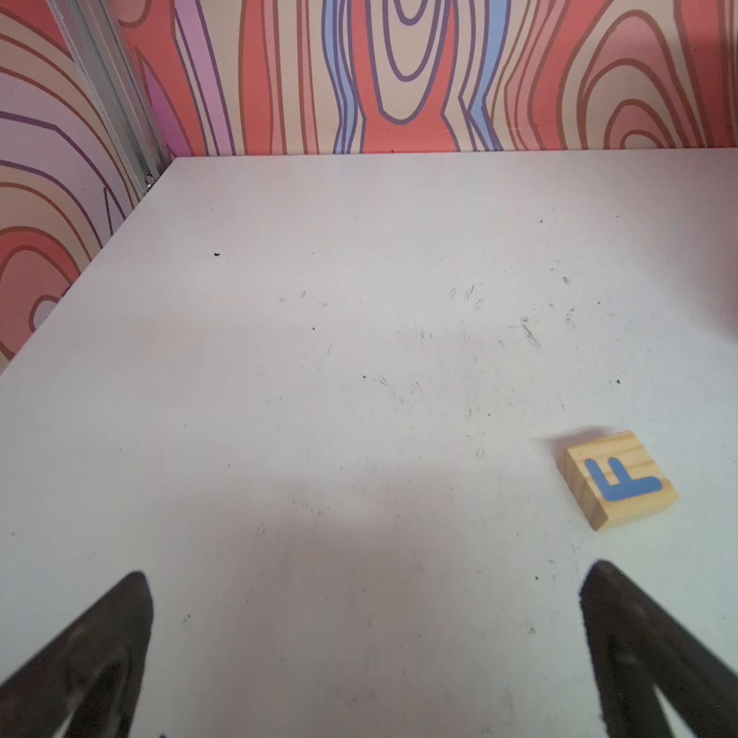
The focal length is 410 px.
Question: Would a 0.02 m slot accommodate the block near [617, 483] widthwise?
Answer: No.

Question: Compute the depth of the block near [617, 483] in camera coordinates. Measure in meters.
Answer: Looks like 0.159 m.

